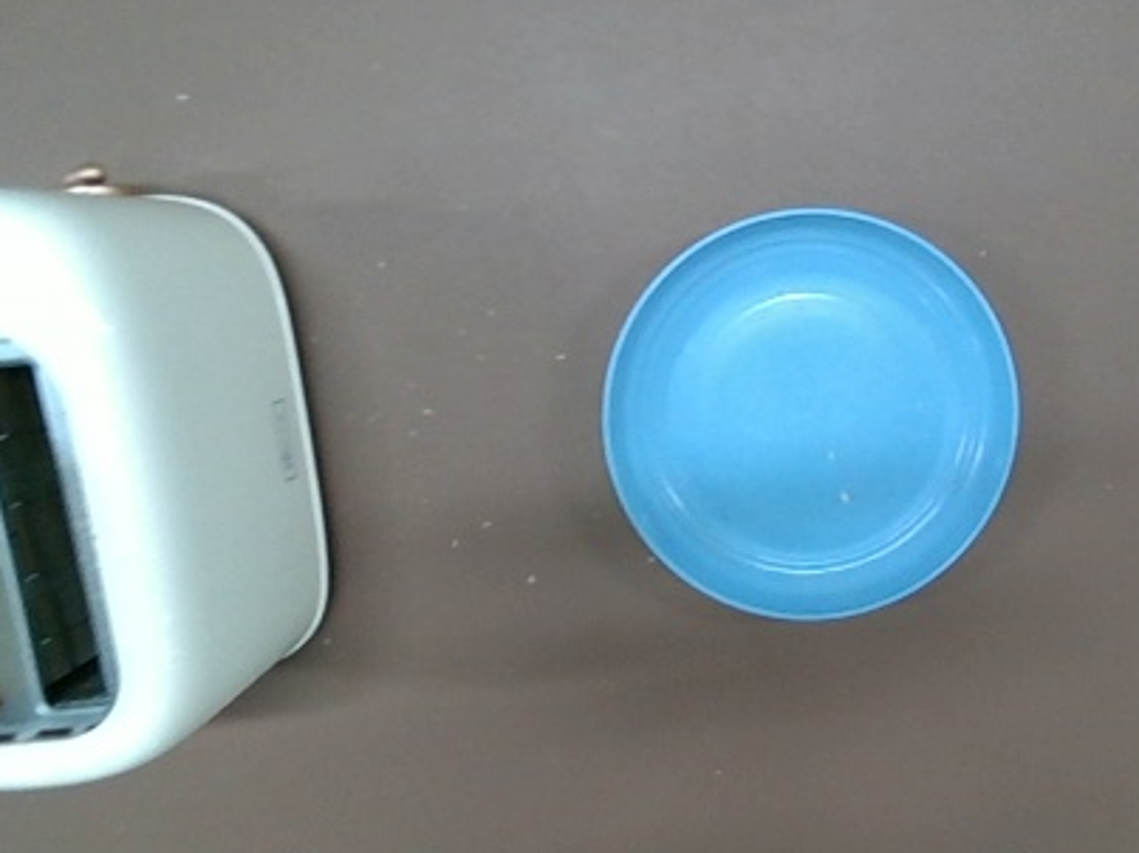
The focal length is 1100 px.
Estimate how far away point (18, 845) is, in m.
0.59
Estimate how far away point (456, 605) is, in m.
0.56
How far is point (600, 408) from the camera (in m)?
0.55
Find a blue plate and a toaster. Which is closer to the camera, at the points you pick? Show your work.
Blue plate: at (809, 385), depth ≈ 53.6 cm
Toaster: at (91, 346), depth ≈ 38.0 cm
Depths: 38.0 < 53.6
Closer to the camera: toaster
